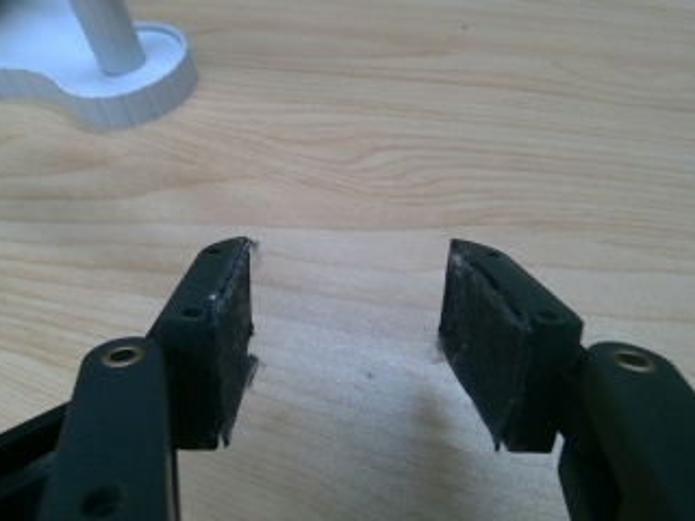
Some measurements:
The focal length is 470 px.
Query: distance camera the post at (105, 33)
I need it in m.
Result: 0.179 m
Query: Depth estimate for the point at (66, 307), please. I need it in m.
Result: 0.140 m
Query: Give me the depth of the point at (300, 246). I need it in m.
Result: 0.152 m
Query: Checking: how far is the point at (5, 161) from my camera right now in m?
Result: 0.181 m
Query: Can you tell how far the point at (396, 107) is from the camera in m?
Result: 0.192 m
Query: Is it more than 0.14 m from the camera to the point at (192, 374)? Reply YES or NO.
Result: NO
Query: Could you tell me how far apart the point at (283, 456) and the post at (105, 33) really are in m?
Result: 0.173 m
